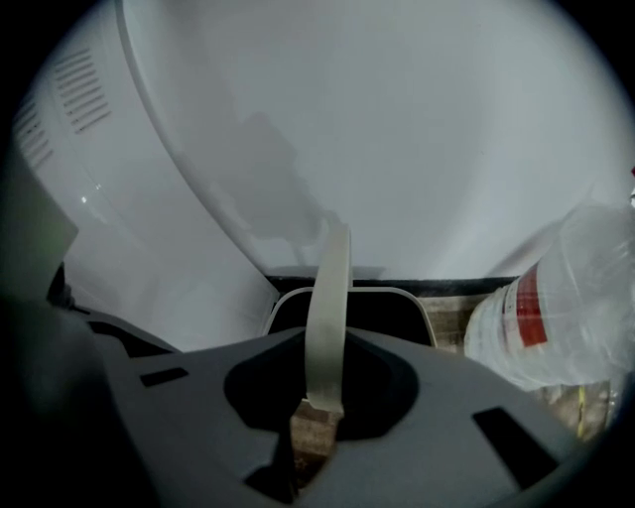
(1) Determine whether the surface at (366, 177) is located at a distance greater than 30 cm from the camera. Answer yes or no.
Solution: no
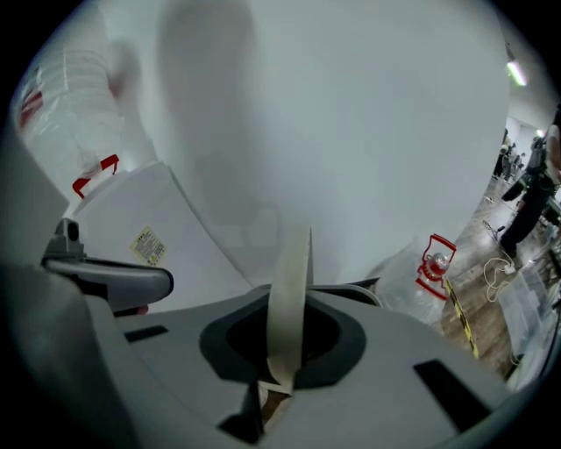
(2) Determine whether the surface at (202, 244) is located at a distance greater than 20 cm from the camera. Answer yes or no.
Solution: yes
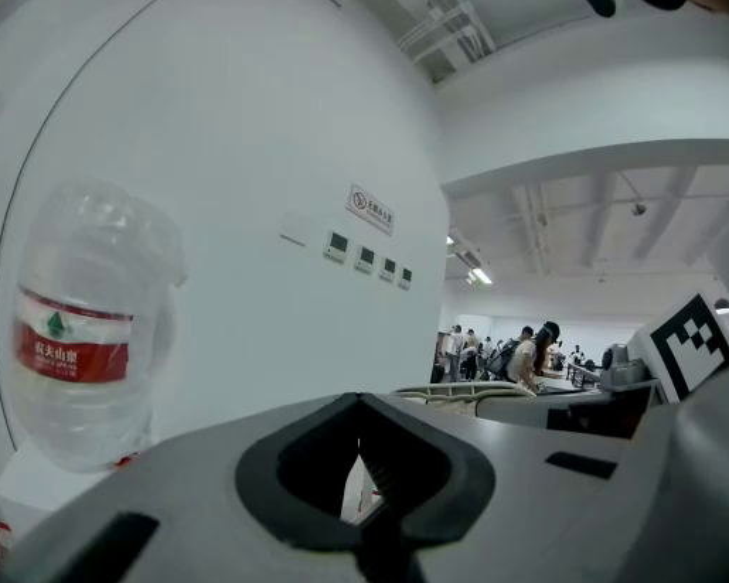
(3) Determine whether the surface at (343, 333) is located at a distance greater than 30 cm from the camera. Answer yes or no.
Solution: yes
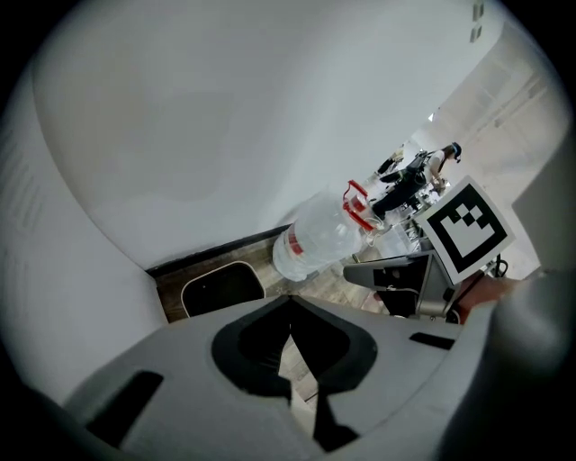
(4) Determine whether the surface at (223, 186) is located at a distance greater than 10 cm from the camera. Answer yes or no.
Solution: yes
